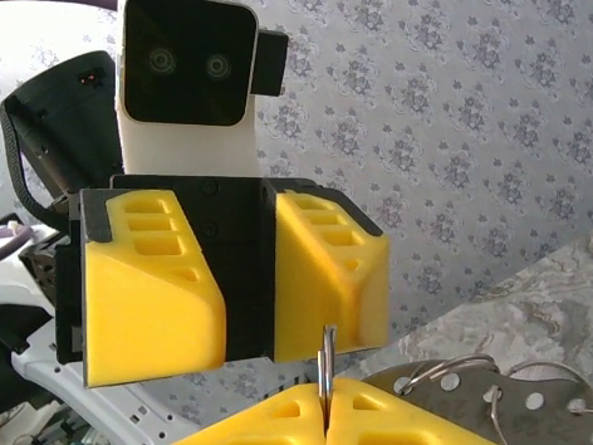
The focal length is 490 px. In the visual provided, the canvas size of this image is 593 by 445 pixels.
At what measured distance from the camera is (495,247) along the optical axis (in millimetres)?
748

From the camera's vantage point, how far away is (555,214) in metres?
0.73

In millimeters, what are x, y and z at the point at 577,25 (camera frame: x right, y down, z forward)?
(393, -276, 663)

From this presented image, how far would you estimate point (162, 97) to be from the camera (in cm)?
17.0

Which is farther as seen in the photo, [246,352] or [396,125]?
[396,125]

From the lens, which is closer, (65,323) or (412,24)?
(65,323)

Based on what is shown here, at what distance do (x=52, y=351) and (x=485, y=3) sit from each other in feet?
2.21

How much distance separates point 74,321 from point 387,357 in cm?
60.1

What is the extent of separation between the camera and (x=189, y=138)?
179mm

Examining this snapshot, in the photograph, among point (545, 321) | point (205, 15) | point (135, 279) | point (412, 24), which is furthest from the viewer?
point (412, 24)

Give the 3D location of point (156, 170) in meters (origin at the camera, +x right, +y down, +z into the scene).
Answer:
(-0.050, -0.019, 0.178)

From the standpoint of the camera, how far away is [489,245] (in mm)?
748

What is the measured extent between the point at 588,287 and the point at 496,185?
20.4 centimetres

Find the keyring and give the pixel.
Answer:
[326, 358]

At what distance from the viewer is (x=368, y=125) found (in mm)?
704

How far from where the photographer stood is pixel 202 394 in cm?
81.9

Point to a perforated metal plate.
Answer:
(530, 411)

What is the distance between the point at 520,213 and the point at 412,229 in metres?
0.17

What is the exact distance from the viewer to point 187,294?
3.97 inches
